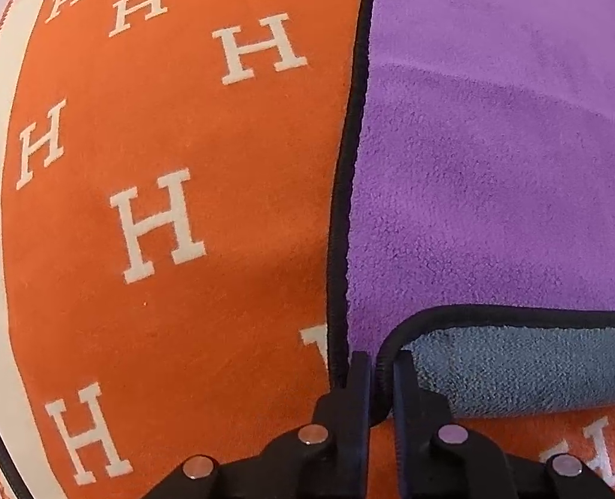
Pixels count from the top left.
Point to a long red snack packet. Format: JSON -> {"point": null}
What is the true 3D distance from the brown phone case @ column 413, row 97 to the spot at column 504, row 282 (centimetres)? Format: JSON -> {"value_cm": null}
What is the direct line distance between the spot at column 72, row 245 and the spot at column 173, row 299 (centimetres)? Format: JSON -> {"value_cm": 7.2}
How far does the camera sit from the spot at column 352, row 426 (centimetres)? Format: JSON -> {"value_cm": 7.5}
